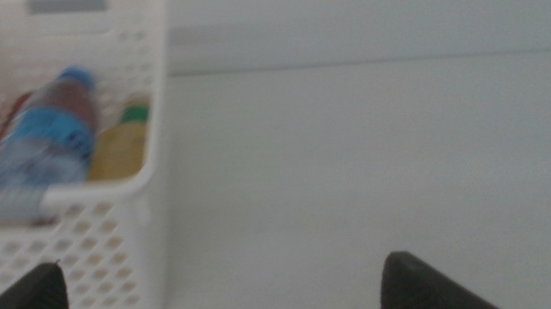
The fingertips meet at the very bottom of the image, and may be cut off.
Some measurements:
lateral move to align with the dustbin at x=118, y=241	Left 57 mm
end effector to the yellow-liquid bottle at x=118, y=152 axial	291 mm
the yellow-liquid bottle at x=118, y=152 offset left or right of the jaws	Left 76 mm
